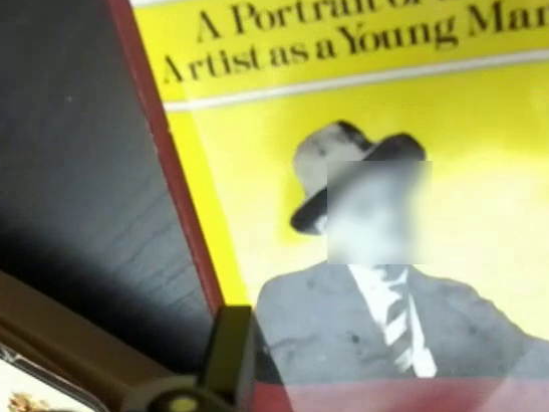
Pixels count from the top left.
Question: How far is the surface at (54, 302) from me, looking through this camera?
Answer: Maybe 9.4 inches.

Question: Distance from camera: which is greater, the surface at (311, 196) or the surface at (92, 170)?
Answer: The surface at (92, 170) is the farther one.

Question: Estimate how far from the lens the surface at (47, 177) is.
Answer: Depth: 8.7 inches.

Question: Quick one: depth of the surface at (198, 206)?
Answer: It's roughly 7.0 inches from the lens.

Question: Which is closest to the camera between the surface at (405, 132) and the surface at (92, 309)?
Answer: Pretty sure it's the surface at (405, 132).

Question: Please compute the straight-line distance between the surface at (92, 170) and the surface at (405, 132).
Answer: Around 3.9 inches, point to point.

